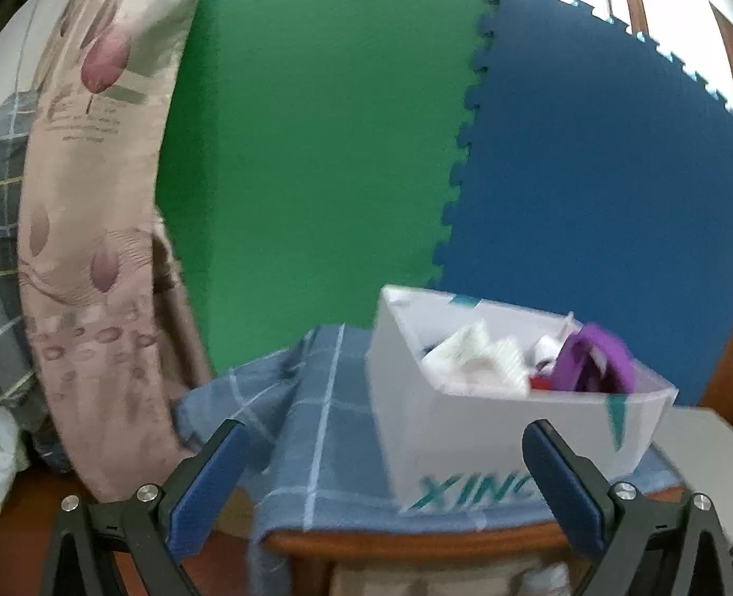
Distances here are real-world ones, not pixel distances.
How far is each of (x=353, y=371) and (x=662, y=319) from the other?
747 millimetres

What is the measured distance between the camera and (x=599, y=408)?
0.187m

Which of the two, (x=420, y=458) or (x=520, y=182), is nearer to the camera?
(x=420, y=458)

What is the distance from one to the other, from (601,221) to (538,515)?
564mm

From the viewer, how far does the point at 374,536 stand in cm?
18.0

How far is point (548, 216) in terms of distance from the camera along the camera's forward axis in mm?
527

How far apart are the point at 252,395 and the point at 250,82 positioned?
1.921ft

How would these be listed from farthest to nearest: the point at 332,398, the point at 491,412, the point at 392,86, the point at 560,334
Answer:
1. the point at 392,86
2. the point at 560,334
3. the point at 332,398
4. the point at 491,412

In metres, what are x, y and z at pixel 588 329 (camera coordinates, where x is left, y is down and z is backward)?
(-0.212, 0.026, -0.258)

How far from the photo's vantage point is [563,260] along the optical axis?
0.546 meters

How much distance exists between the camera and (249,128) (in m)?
0.544

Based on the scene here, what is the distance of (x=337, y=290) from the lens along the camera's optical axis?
61.4 centimetres

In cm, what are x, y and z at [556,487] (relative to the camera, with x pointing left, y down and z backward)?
(-5.6, 5.5, -7.2)

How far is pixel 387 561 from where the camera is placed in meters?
0.176

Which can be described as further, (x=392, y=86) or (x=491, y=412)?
(x=392, y=86)

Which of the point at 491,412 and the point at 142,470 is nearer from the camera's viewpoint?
the point at 491,412

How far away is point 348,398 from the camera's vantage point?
343 mm

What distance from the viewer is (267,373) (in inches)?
21.87

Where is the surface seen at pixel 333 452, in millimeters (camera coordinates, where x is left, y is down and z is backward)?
(30, 131, -255)

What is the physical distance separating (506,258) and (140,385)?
0.699 meters

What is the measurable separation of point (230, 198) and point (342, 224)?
0.236m

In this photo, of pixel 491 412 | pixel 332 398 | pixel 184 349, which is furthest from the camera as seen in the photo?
pixel 184 349

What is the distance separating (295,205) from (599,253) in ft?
1.981
